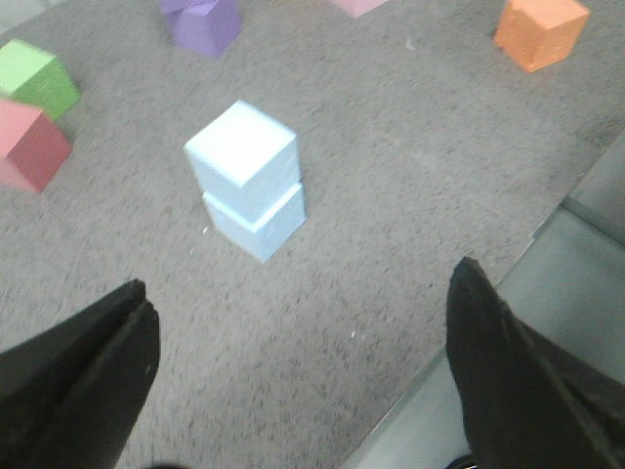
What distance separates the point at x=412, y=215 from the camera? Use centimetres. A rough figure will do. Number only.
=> 45
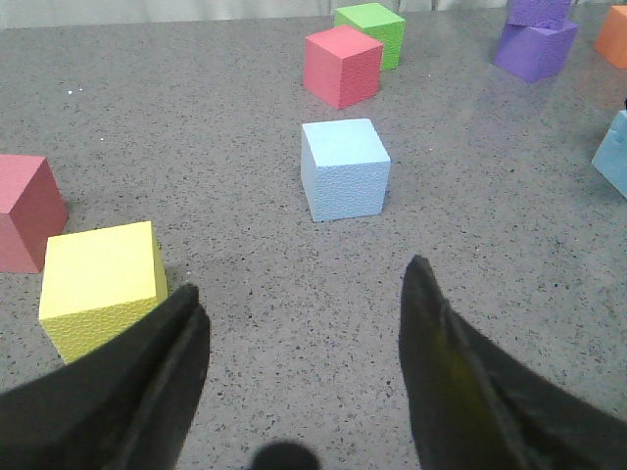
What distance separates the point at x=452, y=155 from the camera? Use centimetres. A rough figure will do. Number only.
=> 48
